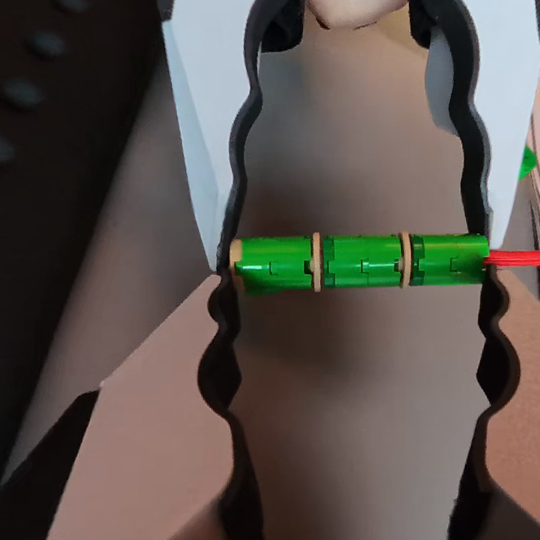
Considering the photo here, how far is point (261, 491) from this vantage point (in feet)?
0.47

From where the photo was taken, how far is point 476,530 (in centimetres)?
6.7

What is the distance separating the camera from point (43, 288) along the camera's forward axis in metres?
0.14

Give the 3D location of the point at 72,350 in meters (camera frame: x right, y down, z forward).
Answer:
(-0.052, 0.023, 0.149)

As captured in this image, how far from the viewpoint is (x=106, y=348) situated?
15.2cm

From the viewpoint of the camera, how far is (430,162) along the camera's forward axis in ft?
0.78

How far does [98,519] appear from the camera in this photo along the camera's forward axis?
0.232 ft

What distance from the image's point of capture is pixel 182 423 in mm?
85

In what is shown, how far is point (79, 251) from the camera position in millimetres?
153

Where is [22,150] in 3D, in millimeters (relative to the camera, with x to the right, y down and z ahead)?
(-63, -31, 150)

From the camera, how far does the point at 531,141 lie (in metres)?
0.28

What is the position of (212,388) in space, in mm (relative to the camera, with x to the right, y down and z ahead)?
(-10, 23, 98)

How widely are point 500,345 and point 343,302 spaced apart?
0.309 ft
